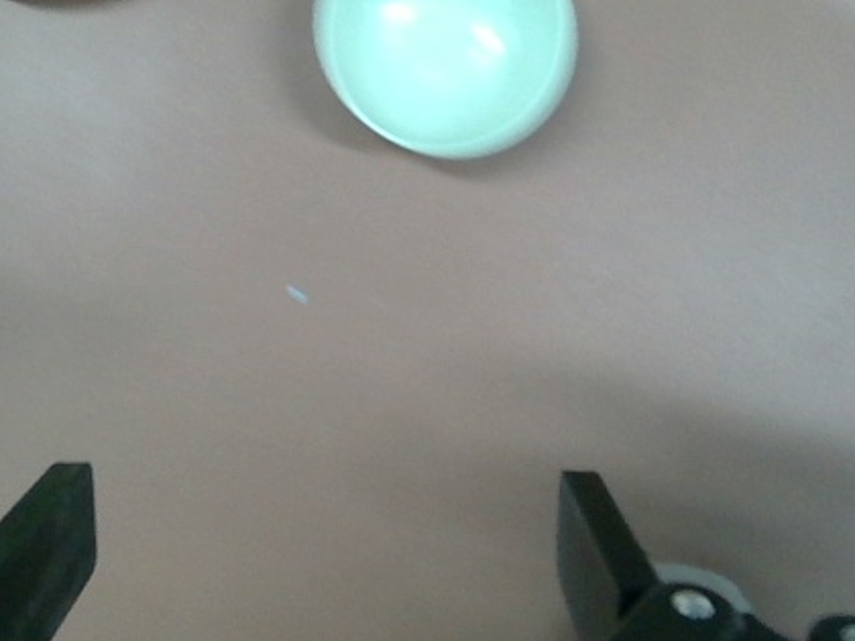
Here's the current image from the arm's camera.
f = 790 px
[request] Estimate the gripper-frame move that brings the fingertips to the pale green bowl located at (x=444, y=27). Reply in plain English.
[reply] Go 5.0 cm right, 14.6 cm up and 31.8 cm forward.
